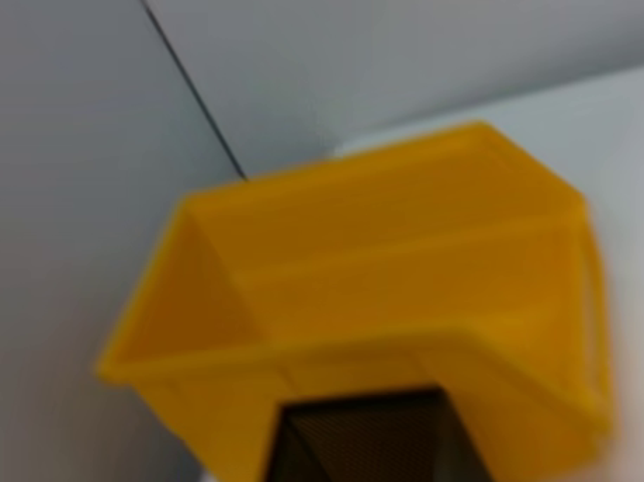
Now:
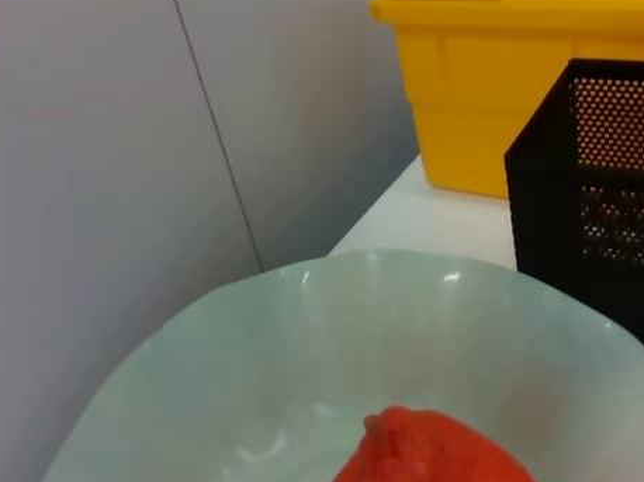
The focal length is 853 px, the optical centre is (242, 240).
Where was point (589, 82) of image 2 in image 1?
[304, 418]
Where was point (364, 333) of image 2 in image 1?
out of view
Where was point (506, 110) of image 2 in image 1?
[259, 425]
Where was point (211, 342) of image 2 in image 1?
out of view
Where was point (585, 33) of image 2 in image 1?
[289, 362]
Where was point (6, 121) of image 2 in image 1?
out of view
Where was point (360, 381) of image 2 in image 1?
out of view
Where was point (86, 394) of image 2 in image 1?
out of view
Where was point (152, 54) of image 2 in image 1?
out of view
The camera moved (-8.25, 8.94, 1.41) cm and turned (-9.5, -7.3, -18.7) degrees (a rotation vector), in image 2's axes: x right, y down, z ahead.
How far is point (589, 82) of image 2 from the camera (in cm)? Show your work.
Match in image 1: (304, 418)
Lens distortion: small
With the camera's turn undone = (304, 418) rotated by (9.5, 7.3, 18.7) degrees = (373, 306)
Parallax in y = 306 − 82 = 224 px
Pixels from centre = 306 − 240 = 66 px
Depth = (focal length × move down − pixels from centre × move ahead) ÷ parallax = (853 × 8.94 − 66 × 1.41) ÷ 224 = (7625.82 − 93.06) ÷ 224 = 7532.76 ÷ 224 = 33.6 cm
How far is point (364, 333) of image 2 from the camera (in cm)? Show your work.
Match in image 1: out of view, so can't triangulate
Depth by eye ≈ 36.0 cm
